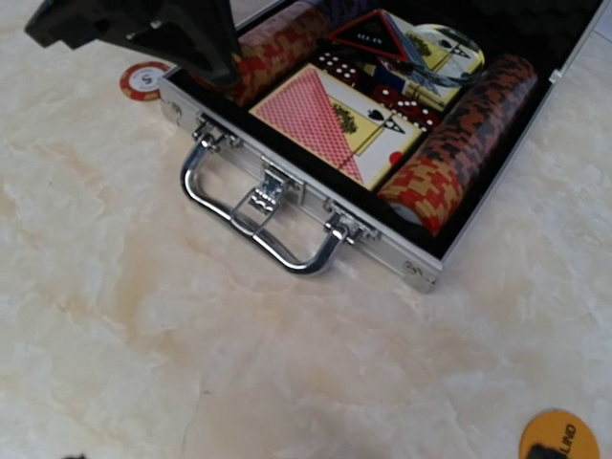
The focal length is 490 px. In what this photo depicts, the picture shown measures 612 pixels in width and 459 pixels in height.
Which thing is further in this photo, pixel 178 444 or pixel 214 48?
pixel 214 48

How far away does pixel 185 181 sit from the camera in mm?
276

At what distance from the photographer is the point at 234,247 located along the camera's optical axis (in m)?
0.27

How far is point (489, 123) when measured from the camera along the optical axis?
0.28 m

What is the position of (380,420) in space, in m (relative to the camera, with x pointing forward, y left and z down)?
(0.231, -0.039, 0.094)

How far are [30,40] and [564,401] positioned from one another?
0.45m

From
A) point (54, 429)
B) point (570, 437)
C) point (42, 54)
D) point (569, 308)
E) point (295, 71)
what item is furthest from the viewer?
point (42, 54)

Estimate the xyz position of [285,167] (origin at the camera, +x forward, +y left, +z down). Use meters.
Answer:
(0.265, 0.009, -0.034)

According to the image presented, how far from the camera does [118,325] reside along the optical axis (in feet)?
0.79

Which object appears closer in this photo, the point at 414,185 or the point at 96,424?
the point at 96,424

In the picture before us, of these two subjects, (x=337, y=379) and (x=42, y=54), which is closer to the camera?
(x=337, y=379)

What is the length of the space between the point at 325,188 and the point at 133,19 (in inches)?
5.05

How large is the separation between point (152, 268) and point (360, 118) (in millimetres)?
153

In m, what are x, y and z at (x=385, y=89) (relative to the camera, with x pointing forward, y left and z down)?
(0.324, -0.058, -0.096)

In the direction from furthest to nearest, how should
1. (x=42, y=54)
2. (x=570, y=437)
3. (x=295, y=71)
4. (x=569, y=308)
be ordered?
(x=42, y=54)
(x=295, y=71)
(x=569, y=308)
(x=570, y=437)

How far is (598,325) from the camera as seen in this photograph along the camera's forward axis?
0.886ft

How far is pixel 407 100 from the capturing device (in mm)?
319

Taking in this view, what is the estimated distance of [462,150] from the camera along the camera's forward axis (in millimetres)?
269

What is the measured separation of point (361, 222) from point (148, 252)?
0.12 metres

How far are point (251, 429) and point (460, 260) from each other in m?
0.15

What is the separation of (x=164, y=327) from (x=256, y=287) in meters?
0.05

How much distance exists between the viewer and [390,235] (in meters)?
0.25

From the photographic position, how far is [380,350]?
0.25 m
